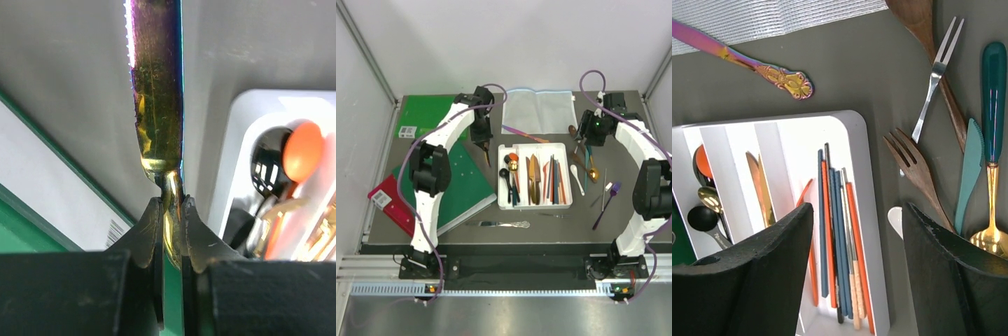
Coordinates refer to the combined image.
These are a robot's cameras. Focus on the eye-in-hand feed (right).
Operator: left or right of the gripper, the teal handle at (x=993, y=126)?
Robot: Right
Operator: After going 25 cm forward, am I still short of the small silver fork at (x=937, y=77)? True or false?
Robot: False
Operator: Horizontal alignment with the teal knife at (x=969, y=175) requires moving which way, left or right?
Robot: Right
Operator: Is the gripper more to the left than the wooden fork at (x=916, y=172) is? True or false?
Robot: True
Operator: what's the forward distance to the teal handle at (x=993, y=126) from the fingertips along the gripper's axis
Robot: 69 mm
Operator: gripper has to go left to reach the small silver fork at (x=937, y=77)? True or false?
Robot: False
